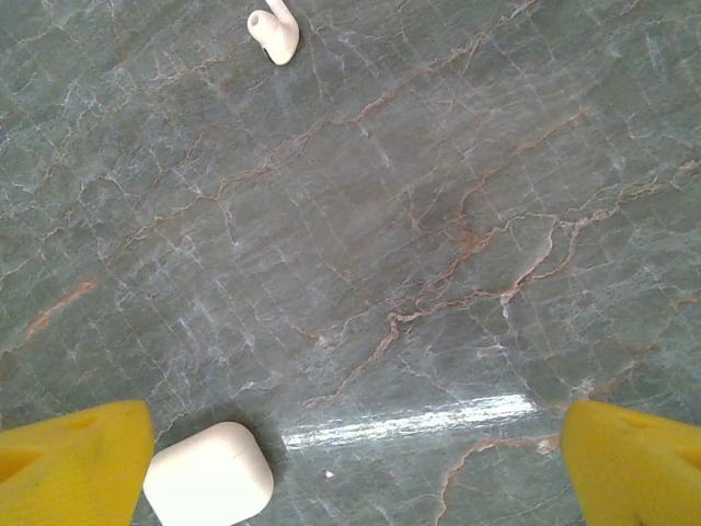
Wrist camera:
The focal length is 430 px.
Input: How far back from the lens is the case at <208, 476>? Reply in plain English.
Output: The range from the camera to the case at <208, 476> is 0.190 meters.
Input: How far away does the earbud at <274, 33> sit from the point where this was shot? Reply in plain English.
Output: The earbud at <274, 33> appears at a camera distance of 0.174 meters.
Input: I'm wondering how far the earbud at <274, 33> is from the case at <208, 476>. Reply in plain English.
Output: The actual distance between the case at <208, 476> and the earbud at <274, 33> is close to 0.193 meters.
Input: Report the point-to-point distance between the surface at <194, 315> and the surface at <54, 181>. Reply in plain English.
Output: The distance separating the surface at <194, 315> and the surface at <54, 181> is roughly 0.101 meters.
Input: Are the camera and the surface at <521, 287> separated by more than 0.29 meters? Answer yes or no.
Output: no
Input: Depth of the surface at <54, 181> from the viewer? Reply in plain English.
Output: The distance from the camera to the surface at <54, 181> is 0.216 meters.
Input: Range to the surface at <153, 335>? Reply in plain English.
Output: From where the picture was taken, the surface at <153, 335> is about 0.212 meters away.
